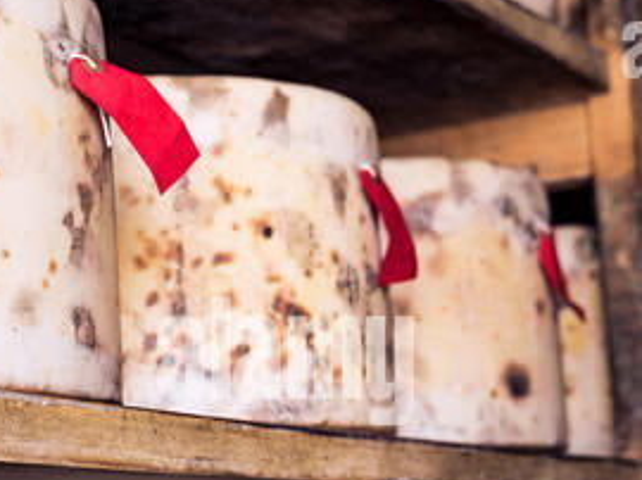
camera-to-cloth-bound cheese at (x=255, y=262) distance - 185 centimeters.
camera range to the spot at pixel (x=231, y=288) - 184 centimeters.
the spot at pixel (x=441, y=362) depth value - 212 centimeters.
the spot at pixel (x=569, y=96) compared to the spot at pixel (x=500, y=398), nearer - The spot at pixel (x=500, y=398).
